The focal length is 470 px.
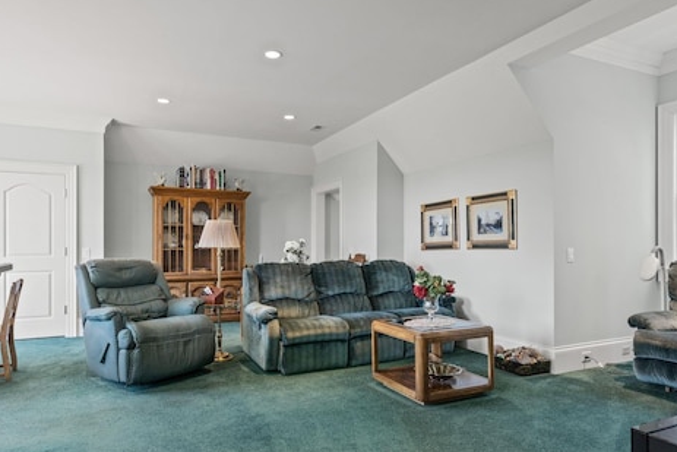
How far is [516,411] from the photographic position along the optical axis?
9.95ft

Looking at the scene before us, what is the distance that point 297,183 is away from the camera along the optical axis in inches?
304

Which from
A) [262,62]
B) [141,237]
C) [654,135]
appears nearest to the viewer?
[262,62]

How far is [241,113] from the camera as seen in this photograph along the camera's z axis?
5.46m

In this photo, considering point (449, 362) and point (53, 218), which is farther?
point (53, 218)

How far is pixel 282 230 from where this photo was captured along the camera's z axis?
24.9ft

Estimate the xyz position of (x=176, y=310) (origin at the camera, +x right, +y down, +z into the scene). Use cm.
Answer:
(-150, 78, 425)

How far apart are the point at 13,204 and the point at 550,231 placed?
18.8 ft

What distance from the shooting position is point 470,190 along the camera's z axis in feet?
16.4

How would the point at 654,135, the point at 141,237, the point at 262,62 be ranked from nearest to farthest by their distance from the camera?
the point at 262,62 < the point at 654,135 < the point at 141,237

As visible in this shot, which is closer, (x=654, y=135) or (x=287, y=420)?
(x=287, y=420)

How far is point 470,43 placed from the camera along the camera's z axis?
144 inches

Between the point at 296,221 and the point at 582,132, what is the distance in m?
4.55

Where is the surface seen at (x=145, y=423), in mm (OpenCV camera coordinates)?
(-1199, 1227, 2834)

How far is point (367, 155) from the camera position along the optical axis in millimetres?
6174

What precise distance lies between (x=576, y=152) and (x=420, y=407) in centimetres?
269

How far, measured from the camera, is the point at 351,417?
293cm

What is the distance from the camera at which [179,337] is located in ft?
12.0

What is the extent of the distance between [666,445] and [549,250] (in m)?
3.54

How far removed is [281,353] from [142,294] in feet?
4.71

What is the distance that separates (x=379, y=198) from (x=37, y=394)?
4.07 metres

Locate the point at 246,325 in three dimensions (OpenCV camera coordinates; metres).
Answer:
(-0.89, 0.96, 4.43)

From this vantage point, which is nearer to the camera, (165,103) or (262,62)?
(262,62)
